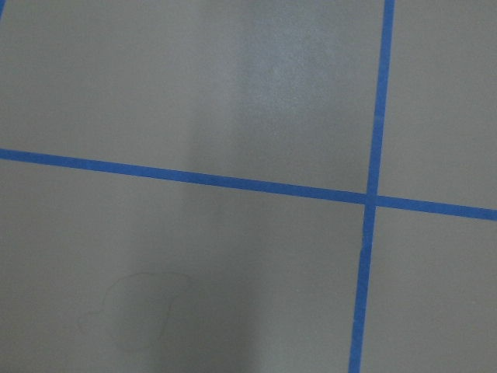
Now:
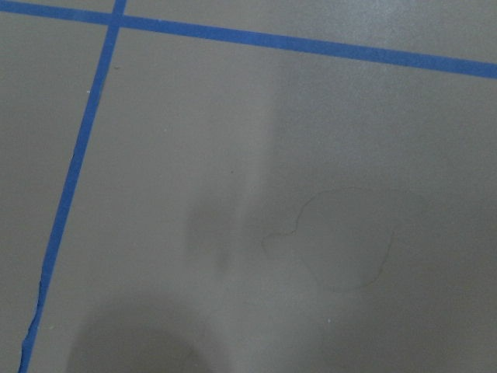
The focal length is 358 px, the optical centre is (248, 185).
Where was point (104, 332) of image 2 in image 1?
out of view
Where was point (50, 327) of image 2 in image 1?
out of view
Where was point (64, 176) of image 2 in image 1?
out of view
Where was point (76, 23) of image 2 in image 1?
out of view
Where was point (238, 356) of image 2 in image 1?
out of view
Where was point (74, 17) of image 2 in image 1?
out of view
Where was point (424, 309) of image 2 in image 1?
[180, 353]
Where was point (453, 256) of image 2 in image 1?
[200, 313]
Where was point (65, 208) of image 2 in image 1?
out of view
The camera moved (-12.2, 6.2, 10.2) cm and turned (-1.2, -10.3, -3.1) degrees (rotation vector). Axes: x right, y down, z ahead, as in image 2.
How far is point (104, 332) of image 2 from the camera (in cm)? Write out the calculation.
In image 1: out of view, so can't triangulate
Depth by eye ≈ 26.1 cm
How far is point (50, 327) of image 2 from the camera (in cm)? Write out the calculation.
In image 1: out of view, so can't triangulate
Depth by eye ≈ 26.8 cm
